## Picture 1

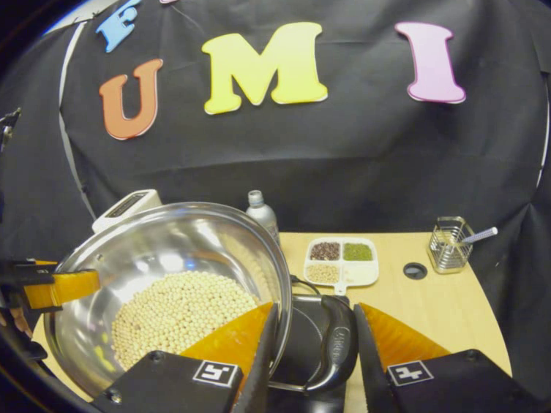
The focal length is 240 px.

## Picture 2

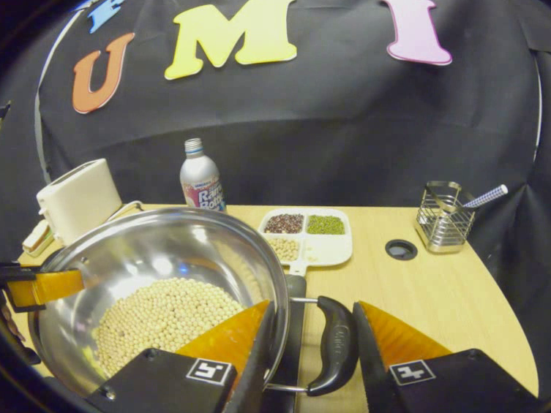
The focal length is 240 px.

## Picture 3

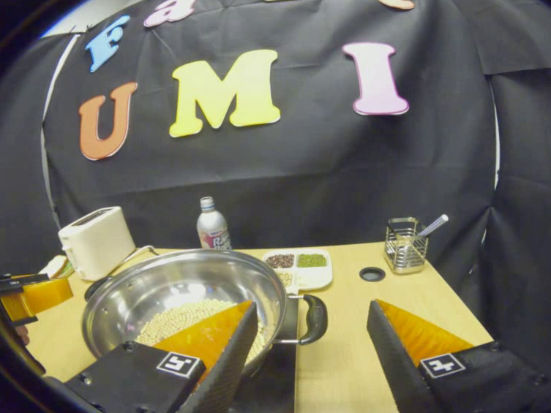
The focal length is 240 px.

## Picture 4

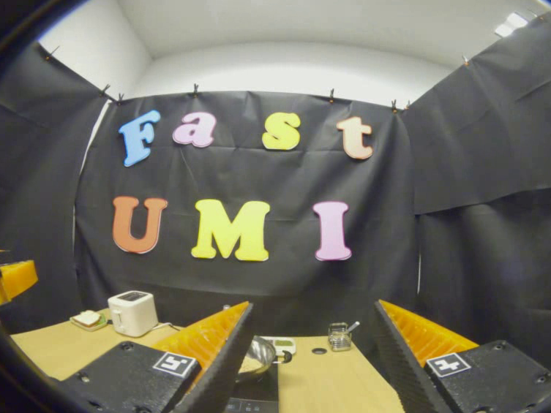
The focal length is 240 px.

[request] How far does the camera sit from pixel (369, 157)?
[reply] ~117.7 cm
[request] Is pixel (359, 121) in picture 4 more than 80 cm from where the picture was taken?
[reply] yes
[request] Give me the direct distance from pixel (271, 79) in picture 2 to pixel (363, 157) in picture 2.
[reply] ~32.4 cm
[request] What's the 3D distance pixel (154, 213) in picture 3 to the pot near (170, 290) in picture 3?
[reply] ~51.5 cm
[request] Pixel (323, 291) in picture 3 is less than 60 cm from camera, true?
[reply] yes
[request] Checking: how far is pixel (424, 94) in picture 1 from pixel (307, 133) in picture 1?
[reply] ~35.6 cm
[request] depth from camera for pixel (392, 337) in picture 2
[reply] ~8.1 cm
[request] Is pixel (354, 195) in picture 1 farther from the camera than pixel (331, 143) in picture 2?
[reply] yes
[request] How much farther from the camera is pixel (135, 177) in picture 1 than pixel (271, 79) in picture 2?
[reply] 29.3 cm
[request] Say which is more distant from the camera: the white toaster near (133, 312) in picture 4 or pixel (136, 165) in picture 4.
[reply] pixel (136, 165) in picture 4
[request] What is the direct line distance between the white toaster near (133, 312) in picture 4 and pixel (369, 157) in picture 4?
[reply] ~137.8 cm
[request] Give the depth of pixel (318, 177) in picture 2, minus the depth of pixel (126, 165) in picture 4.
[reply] -54.1 cm
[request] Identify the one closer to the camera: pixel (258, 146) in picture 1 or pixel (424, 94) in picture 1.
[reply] pixel (424, 94) in picture 1
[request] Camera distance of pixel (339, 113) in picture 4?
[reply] ~128.5 cm
